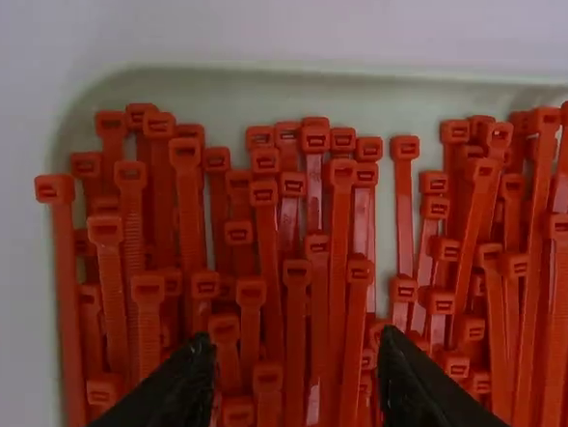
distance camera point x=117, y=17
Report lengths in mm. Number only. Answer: 124
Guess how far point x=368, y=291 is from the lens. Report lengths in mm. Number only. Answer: 134
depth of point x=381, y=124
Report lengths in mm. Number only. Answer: 132
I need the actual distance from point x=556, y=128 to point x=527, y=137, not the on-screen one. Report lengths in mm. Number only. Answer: 9
